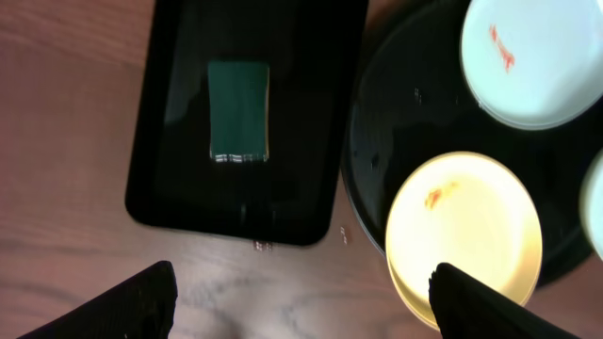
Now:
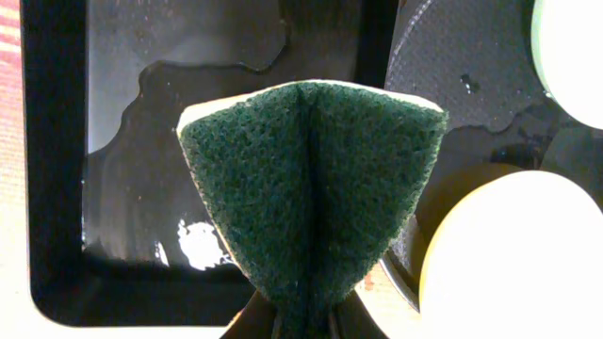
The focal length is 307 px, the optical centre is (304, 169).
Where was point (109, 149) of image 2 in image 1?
[178, 122]
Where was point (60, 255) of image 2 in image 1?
[141, 184]
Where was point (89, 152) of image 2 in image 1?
[166, 122]
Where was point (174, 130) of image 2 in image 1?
hidden
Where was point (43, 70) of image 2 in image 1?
[154, 67]
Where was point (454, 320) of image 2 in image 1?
[414, 272]
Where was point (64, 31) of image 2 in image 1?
[166, 48]
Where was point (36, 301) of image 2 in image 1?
[128, 205]
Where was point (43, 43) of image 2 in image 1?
[156, 53]
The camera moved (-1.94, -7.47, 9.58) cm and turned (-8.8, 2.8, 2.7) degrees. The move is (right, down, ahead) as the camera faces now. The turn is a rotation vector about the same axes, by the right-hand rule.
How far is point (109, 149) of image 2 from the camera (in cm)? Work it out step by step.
In image 1: (178, 122)
Lens distortion: small
With the camera's turn undone = (178, 122) rotated by (8.8, -2.8, -2.7) degrees = (152, 77)
Parallax in y = 77 - 149 = -72 px
Pixels from centre = 77 - 169 = -92 px
Depth = (focal length × move down - pixels from centre × move ahead) / parallax = (307 × (-7.47) - (-92) × 9.58) / (-72) = (-2293.29 - (-881.36)) / (-72) = -1411.93 / (-72) = 19.6 cm
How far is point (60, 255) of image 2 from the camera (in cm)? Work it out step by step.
In image 1: (141, 184)
Lens distortion: small
With the camera's turn undone = (141, 184) rotated by (8.8, -2.8, -2.7) degrees = (121, 145)
Parallax in y = 145 - 255 = -110 px
Pixels from centre = 145 - 169 = -24 px
Depth = (focal length × move down - pixels from centre × move ahead) / parallax = (307 × (-7.47) - (-24) × 9.58) / (-110) = (-2293.29 - (-229.92)) / (-110) = -2063.37 / (-110) = 18.8 cm
